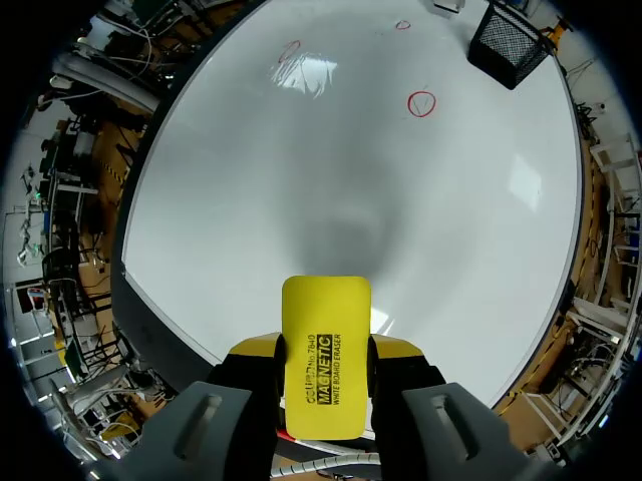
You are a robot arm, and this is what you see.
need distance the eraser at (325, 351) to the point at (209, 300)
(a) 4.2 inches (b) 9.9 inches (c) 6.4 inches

(c)

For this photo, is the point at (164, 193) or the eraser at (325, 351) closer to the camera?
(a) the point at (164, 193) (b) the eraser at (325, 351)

(b)

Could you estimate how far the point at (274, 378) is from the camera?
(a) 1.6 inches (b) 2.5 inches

(b)

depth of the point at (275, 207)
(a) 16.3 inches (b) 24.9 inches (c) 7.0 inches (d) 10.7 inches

(c)

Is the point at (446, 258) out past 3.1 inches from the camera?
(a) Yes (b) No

(a)

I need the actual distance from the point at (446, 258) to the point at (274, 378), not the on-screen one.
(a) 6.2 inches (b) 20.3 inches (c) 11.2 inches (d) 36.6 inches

(a)

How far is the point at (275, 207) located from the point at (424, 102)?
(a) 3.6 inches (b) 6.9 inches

(b)

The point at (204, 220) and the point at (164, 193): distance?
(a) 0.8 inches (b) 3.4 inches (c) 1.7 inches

(b)

